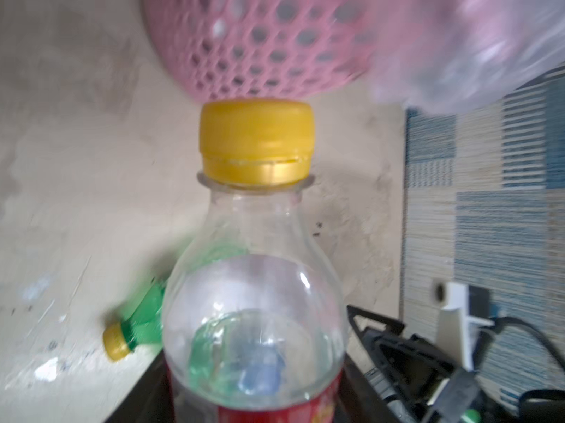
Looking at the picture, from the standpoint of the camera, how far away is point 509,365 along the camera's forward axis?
58.0 centimetres

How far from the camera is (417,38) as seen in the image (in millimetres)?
114

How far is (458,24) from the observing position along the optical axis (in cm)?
10.3

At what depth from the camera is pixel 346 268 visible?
51.1cm

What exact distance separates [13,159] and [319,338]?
0.262 meters

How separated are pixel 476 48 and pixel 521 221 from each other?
2.104ft

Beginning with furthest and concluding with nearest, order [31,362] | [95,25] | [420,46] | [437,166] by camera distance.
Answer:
[437,166]
[95,25]
[31,362]
[420,46]

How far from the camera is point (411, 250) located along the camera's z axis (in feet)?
2.394

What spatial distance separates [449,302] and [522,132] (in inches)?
20.55

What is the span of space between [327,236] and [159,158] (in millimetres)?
323

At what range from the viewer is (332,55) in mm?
154

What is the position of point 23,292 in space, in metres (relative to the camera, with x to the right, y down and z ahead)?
(-0.219, 0.065, 0.173)

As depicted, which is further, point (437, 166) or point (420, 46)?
point (437, 166)

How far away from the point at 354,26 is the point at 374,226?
0.508 m

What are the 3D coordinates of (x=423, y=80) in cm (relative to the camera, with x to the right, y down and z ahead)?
(7.3, -6.5, 13.4)

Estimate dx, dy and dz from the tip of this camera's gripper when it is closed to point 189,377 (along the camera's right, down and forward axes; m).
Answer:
(-0.011, -0.007, -0.033)

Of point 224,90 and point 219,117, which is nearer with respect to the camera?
point 219,117

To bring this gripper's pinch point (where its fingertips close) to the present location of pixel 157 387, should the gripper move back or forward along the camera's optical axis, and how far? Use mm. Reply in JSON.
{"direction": "back", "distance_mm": 32}

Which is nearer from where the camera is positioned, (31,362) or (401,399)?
(31,362)

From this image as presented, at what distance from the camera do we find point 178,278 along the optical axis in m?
0.071

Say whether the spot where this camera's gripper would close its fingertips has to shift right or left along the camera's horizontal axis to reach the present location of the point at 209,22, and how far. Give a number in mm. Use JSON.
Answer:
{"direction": "left", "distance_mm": 41}

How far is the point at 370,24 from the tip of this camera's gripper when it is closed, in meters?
0.149

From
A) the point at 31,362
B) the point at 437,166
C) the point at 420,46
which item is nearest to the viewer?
the point at 420,46

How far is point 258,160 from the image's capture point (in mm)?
60

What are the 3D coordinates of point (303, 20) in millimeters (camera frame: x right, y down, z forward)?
(12, -103, 137)

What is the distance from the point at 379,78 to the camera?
0.148m

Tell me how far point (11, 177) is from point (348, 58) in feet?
0.892
